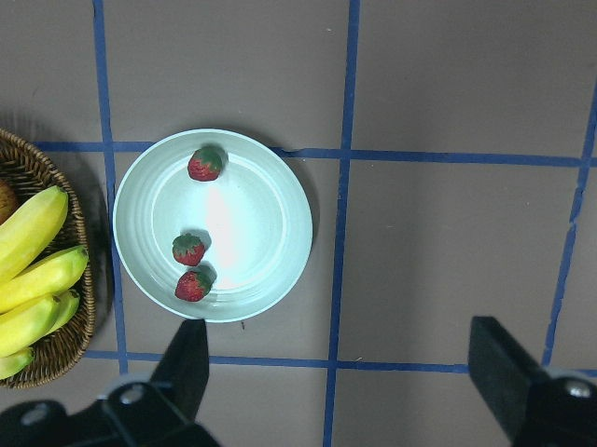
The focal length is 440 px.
Determine if the end effector, advanced 20in along its pointing direction, would still be short of the strawberry near (193, 286). Answer yes or no.
=> No
Project the fingertip-to-plate near (252, 213) vector onto the approach axis: how long is it?
=> About 11.3in
How far left or right should I steer the arm to line up with the strawberry near (193, 286)?
=> 5.1in to the left
How far left or right should I steer the arm to line up with the plate near (252, 213)?
=> 2.9in to the left
